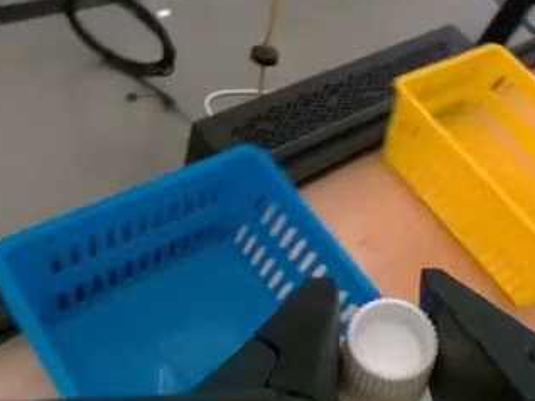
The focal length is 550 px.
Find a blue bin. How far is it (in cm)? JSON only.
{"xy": [151, 280], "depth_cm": 24.3}
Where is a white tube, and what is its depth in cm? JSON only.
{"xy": [387, 379], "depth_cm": 8.9}
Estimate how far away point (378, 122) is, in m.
0.34
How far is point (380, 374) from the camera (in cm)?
8.9
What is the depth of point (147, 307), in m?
0.24
